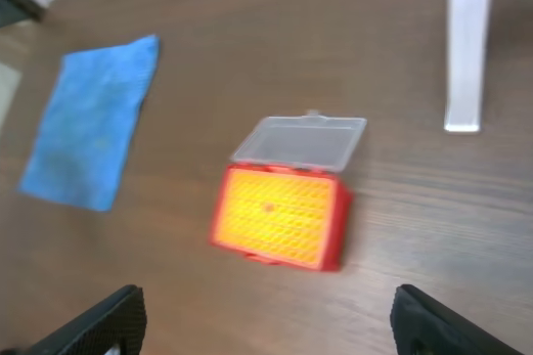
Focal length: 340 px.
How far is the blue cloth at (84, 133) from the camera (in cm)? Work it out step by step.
Real size ≈ 30.4 cm
Edges: (63, 203), (112, 47)
Apparent size = √((112 - 63)² + (203 - 47)²) = 164 px
Depth = focal length × real size / apparent size = 340 × 30.4 / 164 = 63.0 cm
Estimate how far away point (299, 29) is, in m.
0.435
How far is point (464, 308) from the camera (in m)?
0.274
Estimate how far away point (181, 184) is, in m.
0.464
